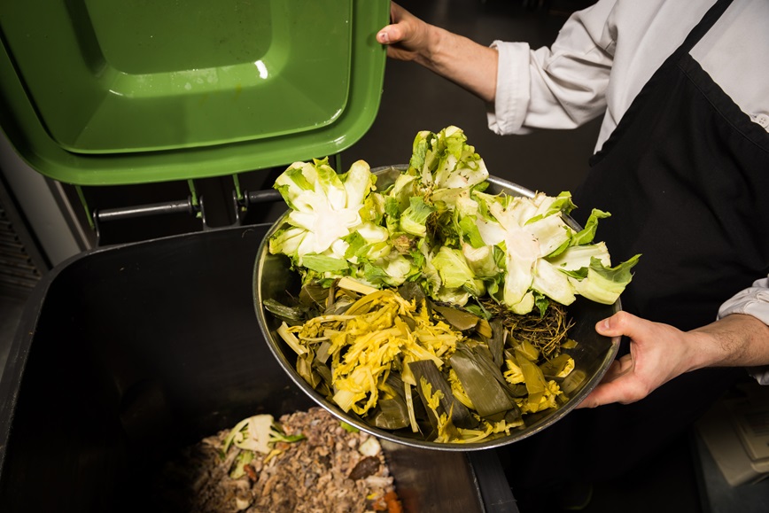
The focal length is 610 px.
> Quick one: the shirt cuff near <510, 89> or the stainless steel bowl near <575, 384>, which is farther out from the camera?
The shirt cuff.
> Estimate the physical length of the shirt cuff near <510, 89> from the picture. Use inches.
About 5.3 inches.
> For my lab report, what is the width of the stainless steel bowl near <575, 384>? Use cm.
About 36.0 centimetres.
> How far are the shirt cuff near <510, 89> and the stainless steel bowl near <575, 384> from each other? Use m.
About 0.466 metres.
